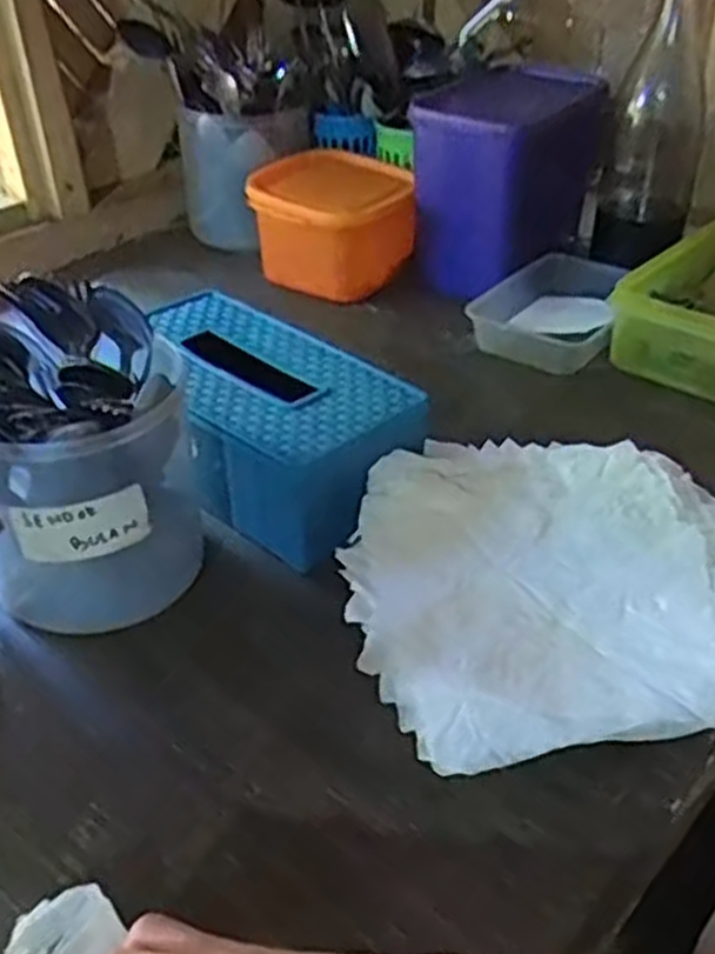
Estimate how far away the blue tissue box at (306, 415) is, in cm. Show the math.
Endpoints: (149, 318), (378, 461)
Physical span ~ 19.0 cm
Span in pixels = sqrt((378 - 149)**2 + (461 - 318)**2) = 270 px
Focal length ~ 940 px
Distance from the camera = focal length * physical span / span in pixels = 940 * 19.0 / 270 = 66.1 cm
